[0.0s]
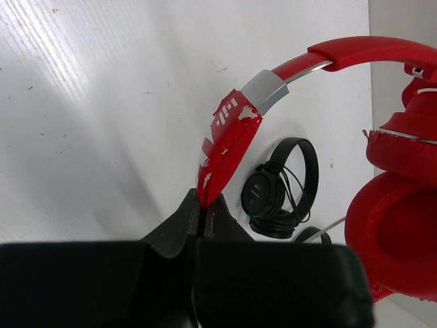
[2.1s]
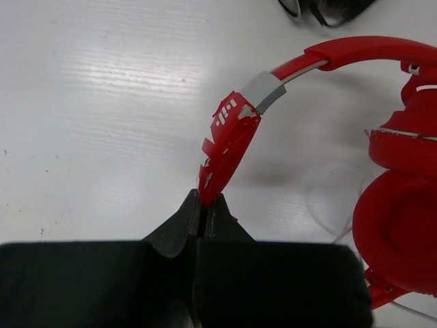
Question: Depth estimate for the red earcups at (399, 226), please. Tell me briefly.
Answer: Roughly 167 mm.

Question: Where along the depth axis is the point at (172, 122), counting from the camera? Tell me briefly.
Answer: Approximately 260 mm.

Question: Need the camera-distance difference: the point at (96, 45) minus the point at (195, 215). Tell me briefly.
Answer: 135 mm, approximately.

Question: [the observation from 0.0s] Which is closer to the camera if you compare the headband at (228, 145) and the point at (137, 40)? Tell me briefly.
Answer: The headband at (228, 145) is in front.

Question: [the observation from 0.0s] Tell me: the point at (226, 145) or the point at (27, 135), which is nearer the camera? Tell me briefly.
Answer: The closer one is the point at (226, 145).

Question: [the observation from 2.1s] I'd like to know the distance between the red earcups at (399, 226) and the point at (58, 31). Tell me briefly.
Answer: Roughly 309 mm.

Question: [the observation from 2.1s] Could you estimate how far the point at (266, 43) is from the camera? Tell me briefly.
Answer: 242 mm from the camera.

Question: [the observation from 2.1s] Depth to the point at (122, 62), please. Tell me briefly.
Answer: It's 244 mm away.

